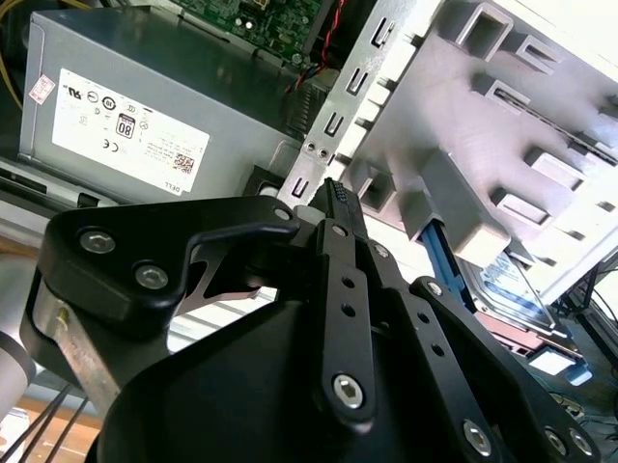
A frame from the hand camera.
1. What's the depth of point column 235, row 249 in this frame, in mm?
Around 104 mm
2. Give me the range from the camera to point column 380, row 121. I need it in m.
Around 0.345 m
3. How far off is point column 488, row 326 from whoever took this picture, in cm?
Around 26.9 cm
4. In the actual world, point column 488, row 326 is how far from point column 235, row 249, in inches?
Around 9.1 in
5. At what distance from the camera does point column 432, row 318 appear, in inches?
Around 3.7 in
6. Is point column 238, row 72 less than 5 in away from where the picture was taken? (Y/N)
N
